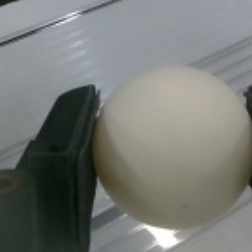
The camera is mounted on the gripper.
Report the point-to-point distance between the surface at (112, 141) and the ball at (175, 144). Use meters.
0.014
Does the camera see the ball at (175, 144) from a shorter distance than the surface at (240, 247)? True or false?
true
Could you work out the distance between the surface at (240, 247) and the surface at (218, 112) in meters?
0.121
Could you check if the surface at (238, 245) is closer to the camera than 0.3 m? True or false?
true
